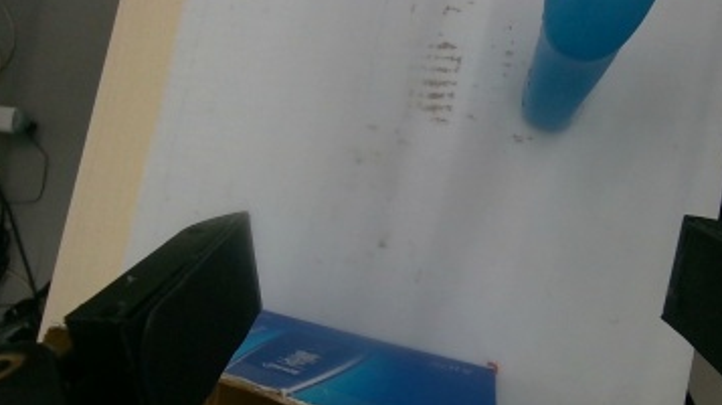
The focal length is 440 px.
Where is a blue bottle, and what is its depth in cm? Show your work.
Location: (599, 3)
Edges: (544, 16), (614, 58)
Size in pixels = sqrt((614 - 544)**2 + (58 - 16)**2) = 82 px
True size ~ 4.1 cm
Depth = focal length * true size / size in pixels = 440 * 4.1 / 82 = 22.0 cm
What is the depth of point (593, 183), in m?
0.36
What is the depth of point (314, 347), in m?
0.31
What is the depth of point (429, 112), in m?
0.38
